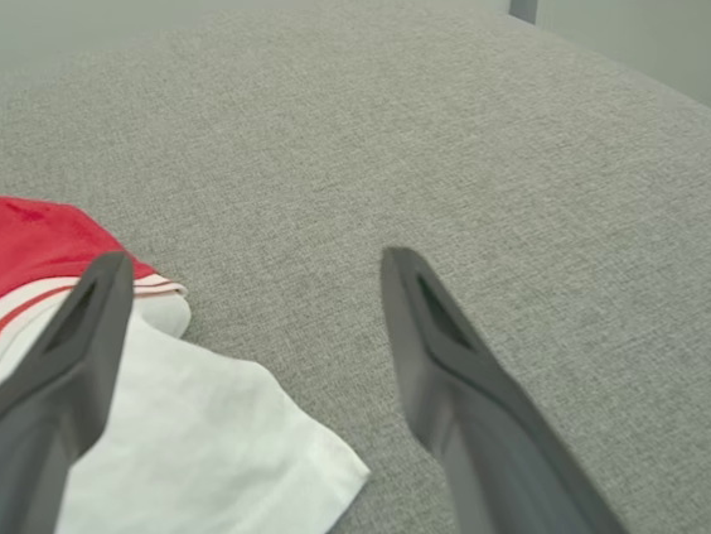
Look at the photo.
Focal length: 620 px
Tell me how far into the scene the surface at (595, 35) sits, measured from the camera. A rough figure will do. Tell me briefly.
Roughly 1529 millimetres from the viewpoint.
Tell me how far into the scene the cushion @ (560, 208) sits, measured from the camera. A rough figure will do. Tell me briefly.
Roughly 276 millimetres from the viewpoint.
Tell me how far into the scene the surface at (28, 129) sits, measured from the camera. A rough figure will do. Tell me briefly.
Roughly 316 millimetres from the viewpoint.
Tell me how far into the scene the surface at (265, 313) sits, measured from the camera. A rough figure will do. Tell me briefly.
Roughly 227 millimetres from the viewpoint.
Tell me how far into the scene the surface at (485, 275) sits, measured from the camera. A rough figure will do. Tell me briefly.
Roughly 247 millimetres from the viewpoint.
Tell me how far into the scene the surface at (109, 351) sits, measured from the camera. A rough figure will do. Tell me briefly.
Roughly 87 millimetres from the viewpoint.
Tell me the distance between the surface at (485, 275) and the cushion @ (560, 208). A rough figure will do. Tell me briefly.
Straight line: 54 millimetres.
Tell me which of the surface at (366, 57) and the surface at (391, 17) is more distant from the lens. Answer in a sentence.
The more distant is the surface at (391, 17).
